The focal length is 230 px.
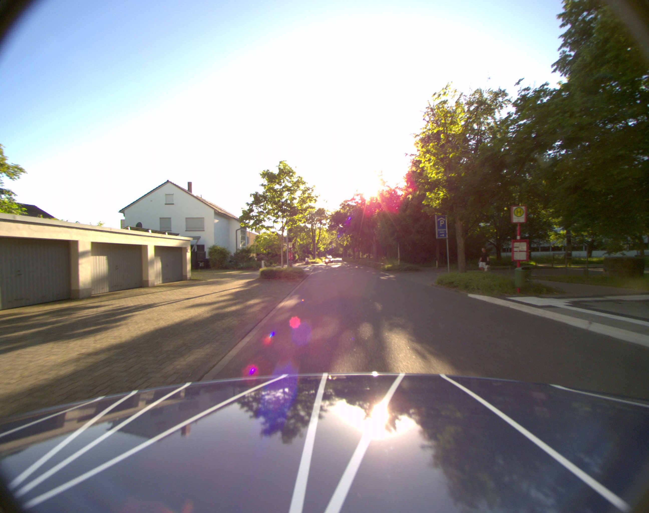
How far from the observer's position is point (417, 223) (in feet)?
85.4

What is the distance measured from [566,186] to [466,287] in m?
6.11

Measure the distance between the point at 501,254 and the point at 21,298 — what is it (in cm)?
3634

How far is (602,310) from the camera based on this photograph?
19.9ft

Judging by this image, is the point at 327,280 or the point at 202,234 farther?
the point at 202,234

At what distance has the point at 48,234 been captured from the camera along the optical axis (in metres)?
6.67

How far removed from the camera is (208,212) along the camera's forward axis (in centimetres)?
2429

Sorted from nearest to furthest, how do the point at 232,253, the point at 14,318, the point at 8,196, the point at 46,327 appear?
the point at 46,327 < the point at 14,318 < the point at 8,196 < the point at 232,253

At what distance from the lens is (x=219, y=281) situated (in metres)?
14.1

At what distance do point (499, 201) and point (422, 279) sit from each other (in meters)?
7.22

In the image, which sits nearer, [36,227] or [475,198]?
[36,227]

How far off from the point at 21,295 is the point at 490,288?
1485 centimetres

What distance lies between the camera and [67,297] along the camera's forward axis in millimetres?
7380

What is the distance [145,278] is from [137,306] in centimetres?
364

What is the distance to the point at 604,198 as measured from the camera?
31.1ft

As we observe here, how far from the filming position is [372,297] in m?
9.09

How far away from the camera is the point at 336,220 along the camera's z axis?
33.2 meters

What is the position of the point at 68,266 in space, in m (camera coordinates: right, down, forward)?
(-8.33, 0.23, 7.39)

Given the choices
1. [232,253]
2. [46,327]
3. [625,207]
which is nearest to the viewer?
[46,327]

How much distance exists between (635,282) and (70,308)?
22199mm

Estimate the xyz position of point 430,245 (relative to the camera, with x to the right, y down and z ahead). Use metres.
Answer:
(12.59, -1.68, 27.44)

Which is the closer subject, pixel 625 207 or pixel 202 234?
pixel 625 207

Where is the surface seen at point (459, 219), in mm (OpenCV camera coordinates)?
(6803, -2016, 11586)
